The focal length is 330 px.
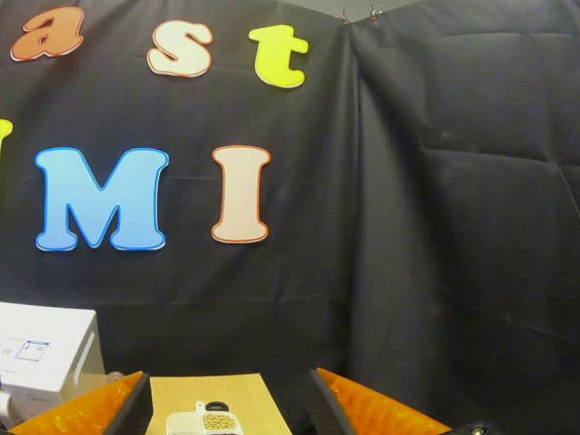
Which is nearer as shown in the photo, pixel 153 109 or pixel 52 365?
pixel 52 365

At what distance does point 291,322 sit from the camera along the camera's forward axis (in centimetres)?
86.0

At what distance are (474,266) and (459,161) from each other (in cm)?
26.1

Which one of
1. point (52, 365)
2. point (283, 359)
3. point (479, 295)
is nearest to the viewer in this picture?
point (52, 365)

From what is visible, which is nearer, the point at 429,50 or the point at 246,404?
the point at 246,404

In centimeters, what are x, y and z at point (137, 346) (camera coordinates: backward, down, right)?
(-68.1, 37.7, -38.5)

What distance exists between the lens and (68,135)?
0.616 m

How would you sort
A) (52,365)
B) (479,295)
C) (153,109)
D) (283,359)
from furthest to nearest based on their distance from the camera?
(283,359) → (153,109) → (479,295) → (52,365)

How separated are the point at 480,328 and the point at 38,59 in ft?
4.341

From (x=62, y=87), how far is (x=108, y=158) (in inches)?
10.94

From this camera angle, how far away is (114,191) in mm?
673

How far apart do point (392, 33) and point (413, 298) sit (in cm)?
91.3

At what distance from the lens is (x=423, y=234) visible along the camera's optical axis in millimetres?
715

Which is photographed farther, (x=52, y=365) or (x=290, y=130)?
(x=290, y=130)

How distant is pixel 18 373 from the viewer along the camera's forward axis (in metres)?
0.268

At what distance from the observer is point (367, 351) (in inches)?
28.04

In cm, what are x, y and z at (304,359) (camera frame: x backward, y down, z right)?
(-87.2, 48.2, 6.0)

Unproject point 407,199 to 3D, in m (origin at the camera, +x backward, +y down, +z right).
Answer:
(-0.765, -0.057, 0.301)

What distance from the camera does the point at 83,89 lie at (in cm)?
63.0

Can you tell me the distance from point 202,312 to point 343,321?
15.99 inches

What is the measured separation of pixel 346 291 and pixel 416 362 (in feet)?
1.026

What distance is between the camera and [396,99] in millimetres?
810

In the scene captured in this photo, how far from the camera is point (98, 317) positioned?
0.643 m
